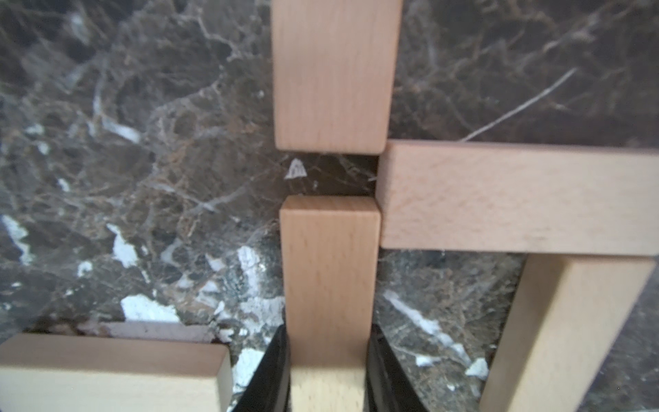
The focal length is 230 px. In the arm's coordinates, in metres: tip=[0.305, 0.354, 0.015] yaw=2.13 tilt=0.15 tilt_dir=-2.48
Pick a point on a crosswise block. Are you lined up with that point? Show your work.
Crosswise block: at (516, 199)
Where the gripper would land: (328, 338)
Error right in the image ≈ 0.054 m
Error up in the image ≈ 0.060 m
Image right, in the arm's axes = (cos(yaw), sin(yaw)) = (cos(2.13), sin(2.13)) = (-0.531, 0.848)
Image up, in the arm's axes = (-sin(yaw), cos(yaw)) = (-0.848, -0.531)
Move = error right × image right + error up × image up = 0.054 × (-0.531, 0.848) + 0.060 × (-0.848, -0.531) = (-0.080, 0.014) m
Target = tip + move = (0.305, 0.354) + (-0.080, 0.014) = (0.225, 0.368) m
Length of the move = √((-0.080)² + 0.014²) = 0.081 m
Lined up (within 0.02 m)? 0.081 ≥ 0.02, so no
